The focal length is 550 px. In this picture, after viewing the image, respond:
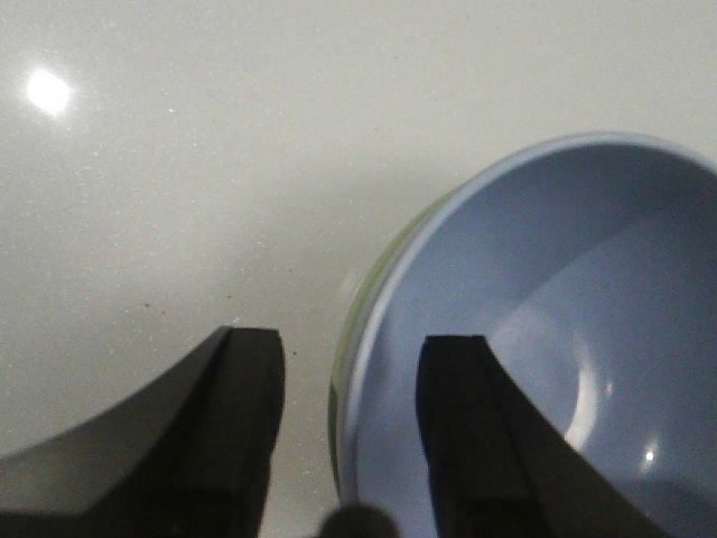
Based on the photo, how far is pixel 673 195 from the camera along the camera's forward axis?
0.146 m

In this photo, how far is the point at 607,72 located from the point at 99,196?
0.191 meters

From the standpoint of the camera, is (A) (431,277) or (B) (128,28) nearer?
(A) (431,277)

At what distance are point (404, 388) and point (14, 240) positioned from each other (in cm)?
13.9

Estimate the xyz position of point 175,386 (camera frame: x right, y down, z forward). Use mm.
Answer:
(-30, 23, 89)

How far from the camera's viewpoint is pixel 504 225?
0.159 metres

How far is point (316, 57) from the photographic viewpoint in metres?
0.201

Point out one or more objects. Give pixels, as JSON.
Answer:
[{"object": "green bowl", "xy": [375, 281]}]

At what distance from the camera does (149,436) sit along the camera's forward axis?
74 millimetres

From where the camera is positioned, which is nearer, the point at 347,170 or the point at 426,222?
the point at 426,222

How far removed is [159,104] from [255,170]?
0.134 ft

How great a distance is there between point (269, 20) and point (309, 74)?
2.4 cm

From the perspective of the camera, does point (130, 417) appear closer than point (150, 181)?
Yes

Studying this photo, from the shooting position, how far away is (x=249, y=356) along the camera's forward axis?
10.4cm

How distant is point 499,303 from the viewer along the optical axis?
176 millimetres

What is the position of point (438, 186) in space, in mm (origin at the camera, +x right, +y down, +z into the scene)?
(29, -21, 200)

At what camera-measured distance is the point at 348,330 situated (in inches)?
7.20

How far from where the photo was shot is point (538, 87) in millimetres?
207
